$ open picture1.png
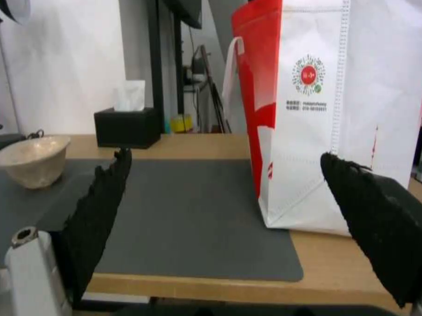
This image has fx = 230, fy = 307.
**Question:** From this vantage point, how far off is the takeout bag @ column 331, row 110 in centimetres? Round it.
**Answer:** about 34 centimetres

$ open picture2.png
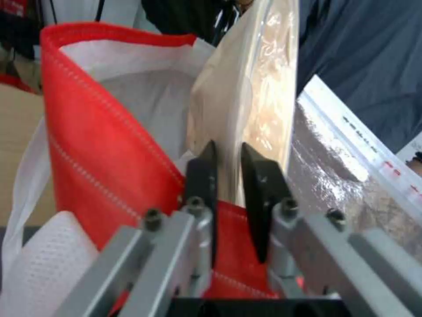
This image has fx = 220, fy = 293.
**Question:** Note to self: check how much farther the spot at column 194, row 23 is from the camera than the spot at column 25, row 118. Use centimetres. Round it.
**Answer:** about 54 centimetres

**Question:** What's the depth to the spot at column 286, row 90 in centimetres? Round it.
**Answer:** about 19 centimetres

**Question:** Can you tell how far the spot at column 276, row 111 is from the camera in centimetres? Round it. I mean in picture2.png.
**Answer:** about 19 centimetres

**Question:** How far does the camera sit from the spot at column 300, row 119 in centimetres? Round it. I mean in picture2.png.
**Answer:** about 33 centimetres

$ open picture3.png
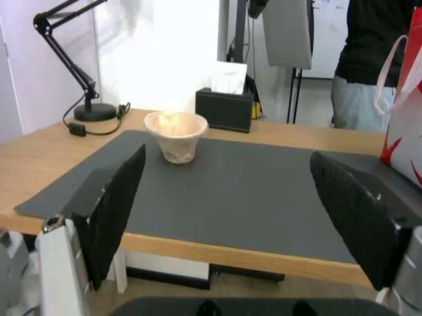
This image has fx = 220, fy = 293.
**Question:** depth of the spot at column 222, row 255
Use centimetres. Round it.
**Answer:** about 32 centimetres

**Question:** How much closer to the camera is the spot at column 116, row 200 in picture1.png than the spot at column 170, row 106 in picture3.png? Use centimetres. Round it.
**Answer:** 84 centimetres

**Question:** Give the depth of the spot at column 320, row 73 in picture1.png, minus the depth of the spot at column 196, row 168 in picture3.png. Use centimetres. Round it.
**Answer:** -16 centimetres

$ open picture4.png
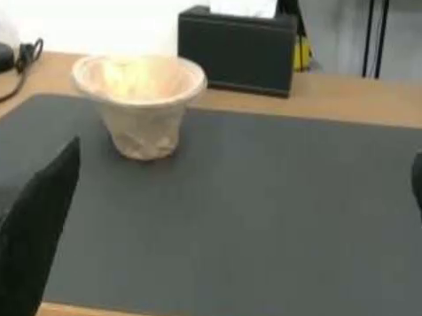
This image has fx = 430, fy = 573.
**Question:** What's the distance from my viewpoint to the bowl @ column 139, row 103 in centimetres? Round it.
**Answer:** about 43 centimetres

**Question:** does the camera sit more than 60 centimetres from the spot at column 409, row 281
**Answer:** no

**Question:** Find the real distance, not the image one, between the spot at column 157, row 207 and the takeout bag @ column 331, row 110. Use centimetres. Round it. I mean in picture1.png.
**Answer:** about 35 centimetres

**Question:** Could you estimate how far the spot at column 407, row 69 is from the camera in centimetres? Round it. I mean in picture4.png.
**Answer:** about 305 centimetres

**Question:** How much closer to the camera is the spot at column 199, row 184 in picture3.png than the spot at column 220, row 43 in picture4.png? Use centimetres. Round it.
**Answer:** 28 centimetres

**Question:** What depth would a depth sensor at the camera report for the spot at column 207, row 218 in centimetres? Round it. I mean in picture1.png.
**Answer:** about 44 centimetres

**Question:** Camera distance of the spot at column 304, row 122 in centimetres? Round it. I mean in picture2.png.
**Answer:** about 33 centimetres

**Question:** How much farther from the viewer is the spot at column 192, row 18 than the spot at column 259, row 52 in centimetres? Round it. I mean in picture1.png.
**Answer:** about 92 centimetres

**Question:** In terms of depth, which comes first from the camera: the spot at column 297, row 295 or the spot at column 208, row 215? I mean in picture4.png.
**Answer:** the spot at column 297, row 295

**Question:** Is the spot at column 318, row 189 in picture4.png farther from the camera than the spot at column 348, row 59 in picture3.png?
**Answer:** no

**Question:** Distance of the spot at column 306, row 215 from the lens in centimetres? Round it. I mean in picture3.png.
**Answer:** about 38 centimetres

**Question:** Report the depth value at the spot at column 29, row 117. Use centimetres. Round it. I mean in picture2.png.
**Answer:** about 40 centimetres

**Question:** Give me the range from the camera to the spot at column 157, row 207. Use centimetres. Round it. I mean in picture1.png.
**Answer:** about 48 centimetres

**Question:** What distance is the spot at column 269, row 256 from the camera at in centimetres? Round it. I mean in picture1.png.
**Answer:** about 36 centimetres

